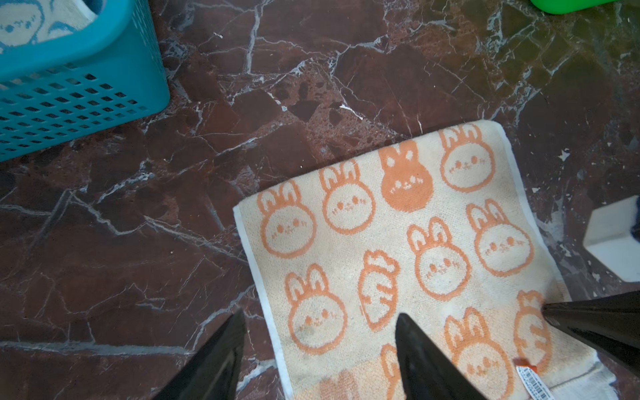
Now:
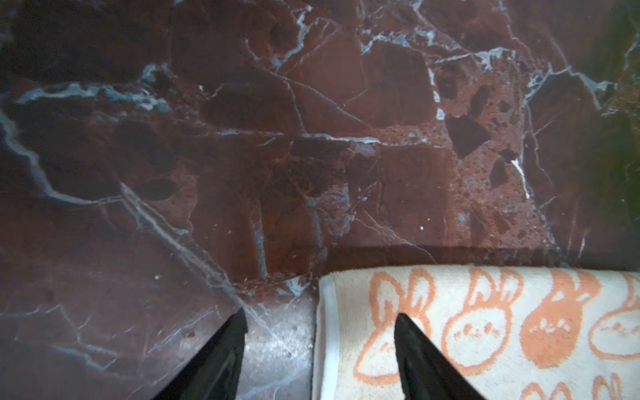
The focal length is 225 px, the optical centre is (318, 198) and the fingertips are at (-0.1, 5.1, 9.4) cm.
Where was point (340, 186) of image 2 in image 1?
[245, 168]
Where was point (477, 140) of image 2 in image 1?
[312, 108]
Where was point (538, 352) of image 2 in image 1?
[404, 203]
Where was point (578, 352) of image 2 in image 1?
[438, 192]
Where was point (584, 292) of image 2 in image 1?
[407, 151]
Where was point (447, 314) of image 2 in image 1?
[318, 199]
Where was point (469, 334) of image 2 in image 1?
[343, 208]
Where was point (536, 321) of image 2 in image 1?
[391, 184]
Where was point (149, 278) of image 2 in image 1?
[168, 254]
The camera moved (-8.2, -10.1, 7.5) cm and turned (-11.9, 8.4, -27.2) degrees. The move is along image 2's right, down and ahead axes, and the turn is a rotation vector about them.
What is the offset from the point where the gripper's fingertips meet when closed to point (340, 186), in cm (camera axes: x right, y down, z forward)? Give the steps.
Same point in image 1: (245, 168)
Lens distortion: small
Corrected for the turn = (245, 168) rotated by (11.9, -8.4, 27.2) degrees = (238, 74)
Shift in y = 74 - 186 = -112 px
Pixels from centre = 74 - 198 = -124 px
Depth = (focal length * move down - pixels from centre * move ahead) / shift = (225 * (-10.1) - (-124) * 7.5) / (-112) = (-2272.5 - (-930)) / (-112) = -1342.5 / (-112) = 12.0 cm
Right of the camera = (x - centre x) * depth / focal length = (340 - 318) * 12.0 / 225 = 1.2 cm
Down from the camera = (y - centre y) * depth / focal length = (186 - 198) * 12.0 / 225 = -0.6 cm
From the fingertips = (right, down, depth) - fingertips = (1.2, -0.6, 12.0) - (-0.1, 5.1, 9.4) = (1.3, -5.7, 2.6) cm
Would the fingertips close on that exact spot? no
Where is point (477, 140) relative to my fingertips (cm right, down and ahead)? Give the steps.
Same point in image 1: (312, 108)
Lens distortion: small
Corrected for the turn = (312, 108) rotated by (11.9, -8.4, 27.2) degrees = (336, 50)
Shift in x = 336 - 477 = -141 px
Pixels from centre = 336 - 318 = 18 px
Depth = (focal length * move right - pixels from centre * move ahead) / shift = (225 * (-8.2) - 18 * 7.5) / (-141) = (-1845 - 135) / (-141) = -1980 / (-141) = 14.0 cm
Right of the camera: about 9.9 cm
Down from the camera: about -3.4 cm
From the fingertips = (right, down, depth) - fingertips = (9.9, -3.4, 14.0) - (-0.1, 5.1, 9.4) = (10.0, -8.5, 4.6) cm
Would the fingertips close on that exact spot? no
